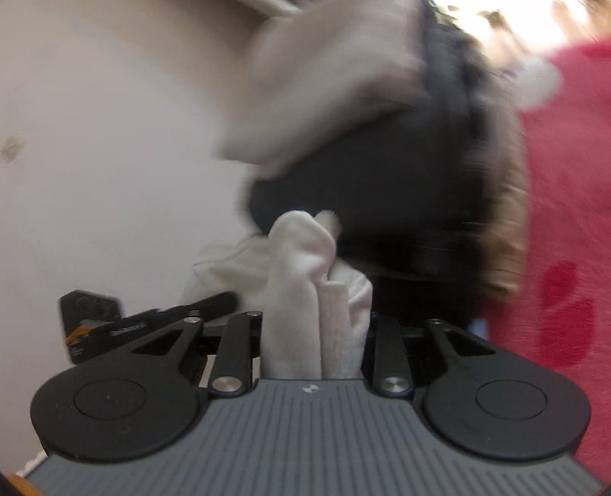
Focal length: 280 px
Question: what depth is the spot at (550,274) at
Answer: around 6.2 in

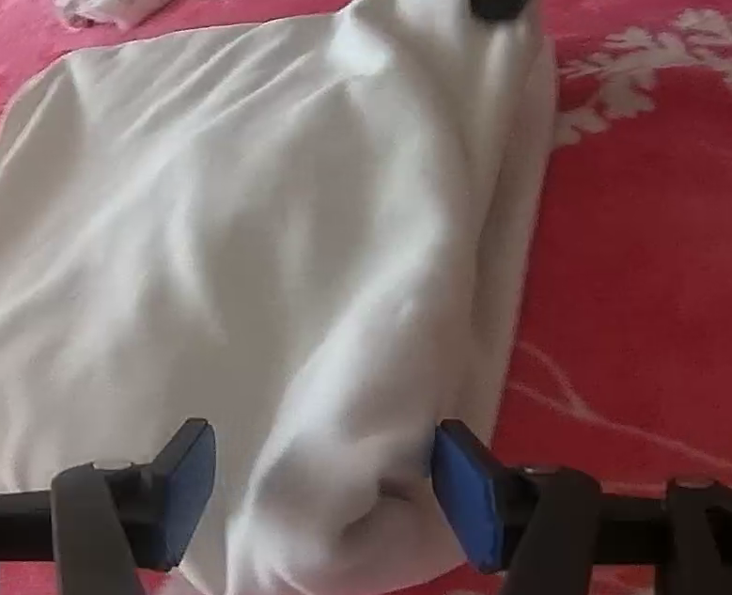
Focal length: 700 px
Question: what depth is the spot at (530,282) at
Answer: around 9.4 in

